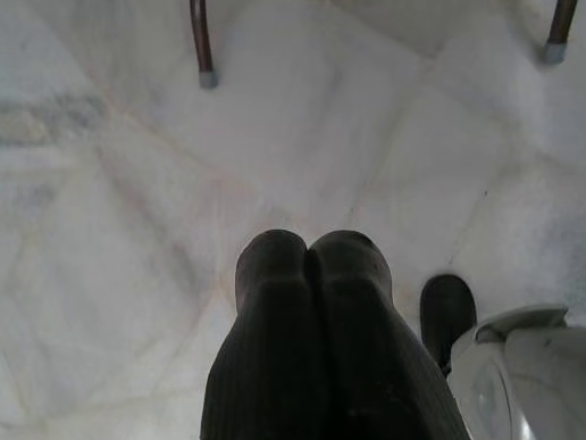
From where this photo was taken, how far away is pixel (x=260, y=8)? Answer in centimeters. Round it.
66 centimeters, roughly.

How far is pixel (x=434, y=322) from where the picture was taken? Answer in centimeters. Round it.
Its depth is about 58 centimeters.

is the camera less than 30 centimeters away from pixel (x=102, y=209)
No.

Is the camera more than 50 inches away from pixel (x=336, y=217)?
No.

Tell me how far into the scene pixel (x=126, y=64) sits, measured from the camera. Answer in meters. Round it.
Looks like 0.69 meters.

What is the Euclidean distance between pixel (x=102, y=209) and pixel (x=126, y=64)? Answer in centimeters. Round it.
Looks like 22 centimeters.

